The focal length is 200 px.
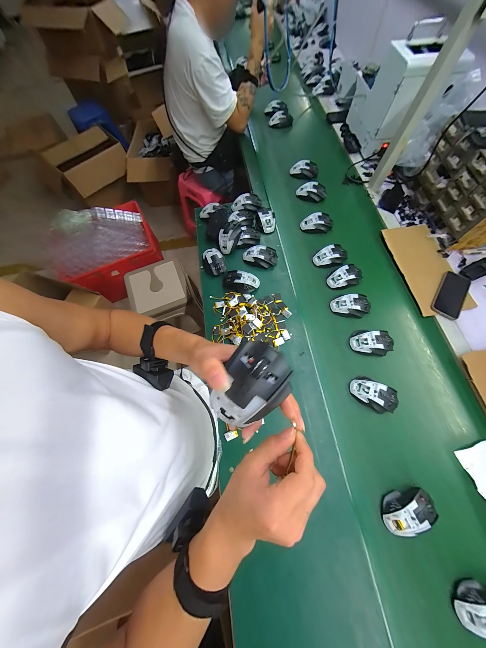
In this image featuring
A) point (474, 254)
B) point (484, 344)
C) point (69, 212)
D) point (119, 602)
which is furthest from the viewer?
point (69, 212)

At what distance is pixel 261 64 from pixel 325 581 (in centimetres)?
169.3

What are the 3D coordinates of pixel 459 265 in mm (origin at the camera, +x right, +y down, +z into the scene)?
(734, -200, 695)

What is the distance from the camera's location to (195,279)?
1757 mm

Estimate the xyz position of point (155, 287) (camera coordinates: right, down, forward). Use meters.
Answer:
(-0.456, -0.189, 1.062)

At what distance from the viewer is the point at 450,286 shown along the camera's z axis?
0.648 m

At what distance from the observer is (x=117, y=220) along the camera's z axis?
4.485ft

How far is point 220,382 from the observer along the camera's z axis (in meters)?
0.193

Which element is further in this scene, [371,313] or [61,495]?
[371,313]

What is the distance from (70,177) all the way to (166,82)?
1688 millimetres

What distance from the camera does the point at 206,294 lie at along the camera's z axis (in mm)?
692

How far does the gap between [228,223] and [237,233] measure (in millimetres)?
61

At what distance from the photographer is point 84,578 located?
167mm

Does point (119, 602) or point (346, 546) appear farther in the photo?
point (346, 546)

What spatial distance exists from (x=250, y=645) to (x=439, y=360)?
77.8 centimetres

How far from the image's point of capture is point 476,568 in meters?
0.427

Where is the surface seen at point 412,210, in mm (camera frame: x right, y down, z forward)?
(645, -432, 781)

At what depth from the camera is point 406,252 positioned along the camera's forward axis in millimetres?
702

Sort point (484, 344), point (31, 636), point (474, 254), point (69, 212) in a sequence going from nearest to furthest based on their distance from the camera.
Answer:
1. point (31, 636)
2. point (484, 344)
3. point (474, 254)
4. point (69, 212)

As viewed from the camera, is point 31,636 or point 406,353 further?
point 406,353

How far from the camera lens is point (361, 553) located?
42.2 centimetres

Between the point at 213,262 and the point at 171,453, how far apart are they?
583mm

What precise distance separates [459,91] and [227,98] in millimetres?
820
